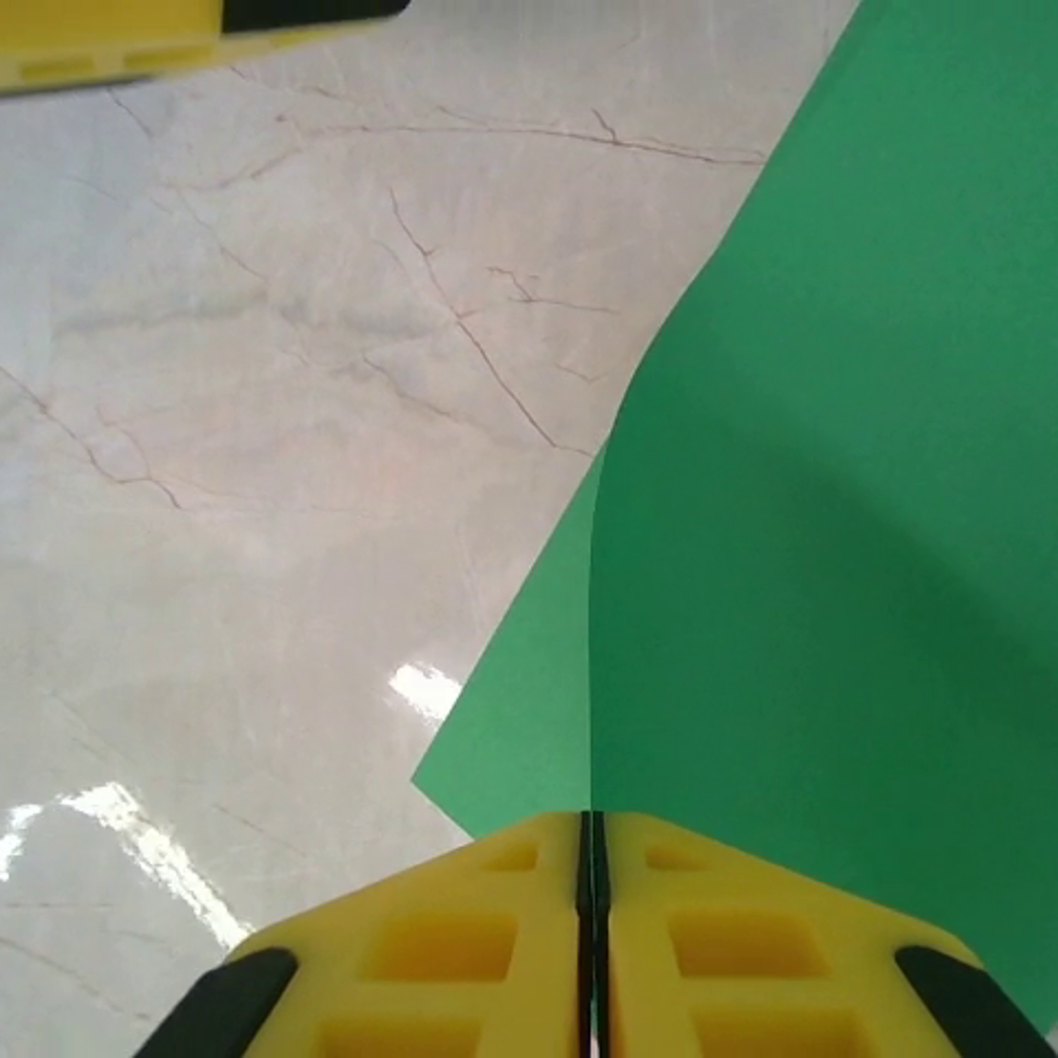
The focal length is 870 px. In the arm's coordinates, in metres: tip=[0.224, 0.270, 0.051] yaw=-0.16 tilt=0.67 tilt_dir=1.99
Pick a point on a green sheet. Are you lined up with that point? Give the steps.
Green sheet: at (940, 585)
Where the gripper would land if lowered straight down: (704, 786)
Gap right in the picture ≈ 0.035 m
Gap up in the picture ≈ 0.029 m
Picture right, in the arm's axes = (cos(yaw), sin(yaw)) = (cos(-0.16), sin(-0.16)) = (0.987, -0.159)
Picture up, in the arm's axes = (-sin(yaw), cos(yaw)) = (0.159, 0.987)
Move = gap right × picture right + gap up × picture up = 0.035 × (0.987, -0.159) + 0.029 × (0.159, 0.987) = (0.039, 0.023) m
Target = tip + move = (0.224, 0.270) + (0.039, 0.023) = (0.263, 0.293) m
Length of the move = √(0.039² + 0.023²) = 0.045 m
Lined up (within 0.02 m)? 0.045 ≥ 0.02, so no
